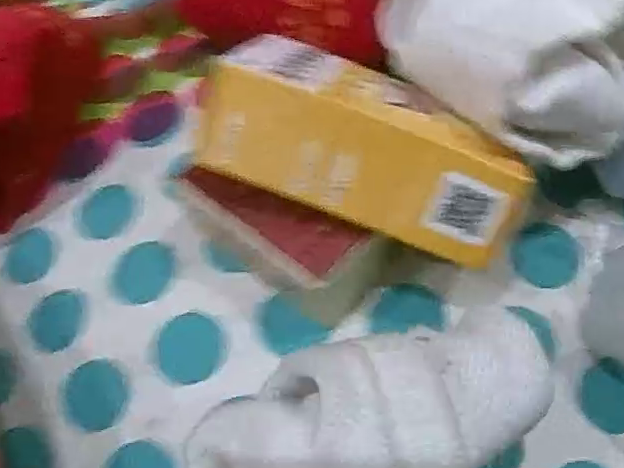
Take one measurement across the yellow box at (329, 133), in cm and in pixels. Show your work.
Real size ≈ 8.6 cm
Edges: (208, 87), (524, 209)
Size in the image = sqrt((524 - 208)^2 + (209 - 87)^2) = 339 px
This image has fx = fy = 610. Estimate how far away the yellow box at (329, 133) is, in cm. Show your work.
Distance = focal length * real size / size in the image = 610 * 8.6 / 339 = 15.5 cm
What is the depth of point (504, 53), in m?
0.140
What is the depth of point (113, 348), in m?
0.190
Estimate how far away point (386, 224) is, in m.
0.158
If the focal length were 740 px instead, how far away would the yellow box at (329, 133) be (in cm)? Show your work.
Distance = focal length * real size / size in the image = 740 * 8.6 / 339 = 18.8 cm
